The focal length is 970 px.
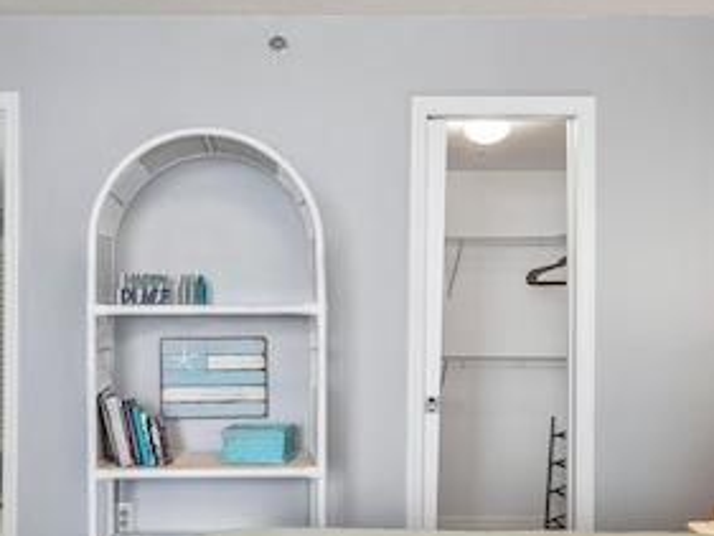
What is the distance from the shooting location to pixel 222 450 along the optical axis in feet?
11.9

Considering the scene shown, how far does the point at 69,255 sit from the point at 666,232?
2429 mm

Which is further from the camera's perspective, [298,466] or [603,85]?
[603,85]

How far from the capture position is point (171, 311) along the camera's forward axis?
347 centimetres

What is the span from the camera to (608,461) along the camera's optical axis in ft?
13.4

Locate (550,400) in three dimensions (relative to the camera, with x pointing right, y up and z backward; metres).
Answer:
(1.16, -0.81, -6.07)

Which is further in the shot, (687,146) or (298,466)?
(687,146)

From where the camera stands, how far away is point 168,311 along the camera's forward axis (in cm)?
347

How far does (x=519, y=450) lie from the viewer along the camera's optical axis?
6019mm

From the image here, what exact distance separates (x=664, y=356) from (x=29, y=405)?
2.60 metres

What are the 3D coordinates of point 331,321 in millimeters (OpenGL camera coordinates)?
(-109, -220, -3966)

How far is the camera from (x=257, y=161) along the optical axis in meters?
3.88

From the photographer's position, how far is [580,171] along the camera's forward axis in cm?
413

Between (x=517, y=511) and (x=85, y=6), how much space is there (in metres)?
3.88

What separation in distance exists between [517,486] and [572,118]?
2669mm

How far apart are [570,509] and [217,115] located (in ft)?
7.10

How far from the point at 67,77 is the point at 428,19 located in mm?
1480

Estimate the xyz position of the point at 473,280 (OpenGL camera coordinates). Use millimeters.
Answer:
(695, -86, -6053)

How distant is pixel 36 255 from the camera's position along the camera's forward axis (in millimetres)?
3842

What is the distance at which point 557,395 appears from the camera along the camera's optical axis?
6.08 m
